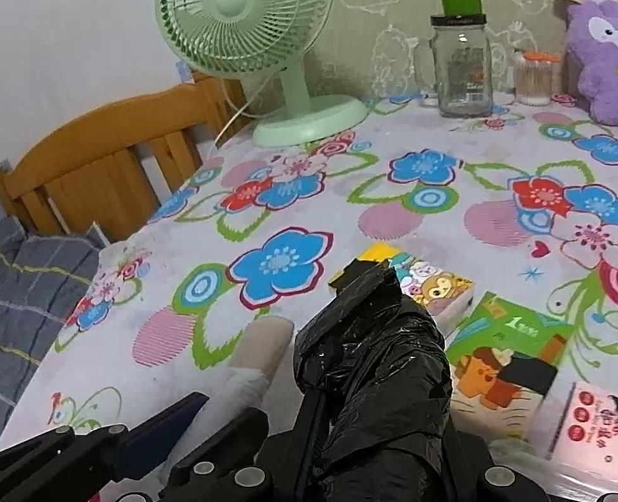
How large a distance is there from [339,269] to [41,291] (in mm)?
804

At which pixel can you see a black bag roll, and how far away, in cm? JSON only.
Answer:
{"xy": [373, 409], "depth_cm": 8.0}

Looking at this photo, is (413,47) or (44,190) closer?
(413,47)

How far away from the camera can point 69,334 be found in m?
0.313

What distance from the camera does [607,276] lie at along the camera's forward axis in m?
0.201

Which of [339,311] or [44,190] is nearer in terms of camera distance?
[339,311]

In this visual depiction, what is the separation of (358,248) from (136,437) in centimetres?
20.6

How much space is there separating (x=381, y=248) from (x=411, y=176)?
0.144 m

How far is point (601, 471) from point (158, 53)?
0.836 m

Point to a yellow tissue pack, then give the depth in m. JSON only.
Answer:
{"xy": [427, 281], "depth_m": 0.210}

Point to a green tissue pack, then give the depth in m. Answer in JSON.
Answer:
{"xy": [510, 364], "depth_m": 0.152}

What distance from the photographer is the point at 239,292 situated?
0.289 meters

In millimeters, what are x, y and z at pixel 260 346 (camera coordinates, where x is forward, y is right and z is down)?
(176, -23, 43)

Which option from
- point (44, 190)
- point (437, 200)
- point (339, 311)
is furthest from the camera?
point (44, 190)

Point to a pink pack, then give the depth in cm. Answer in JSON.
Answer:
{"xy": [608, 430], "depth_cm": 12.1}

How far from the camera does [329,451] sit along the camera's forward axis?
76mm

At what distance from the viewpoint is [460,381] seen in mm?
152

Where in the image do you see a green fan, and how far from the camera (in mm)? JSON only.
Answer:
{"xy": [248, 20], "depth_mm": 383}

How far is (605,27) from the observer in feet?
1.180

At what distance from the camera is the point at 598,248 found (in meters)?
0.222

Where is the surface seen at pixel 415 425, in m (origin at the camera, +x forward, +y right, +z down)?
(0.075, 0.022, 0.037)

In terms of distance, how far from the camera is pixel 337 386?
0.348 ft
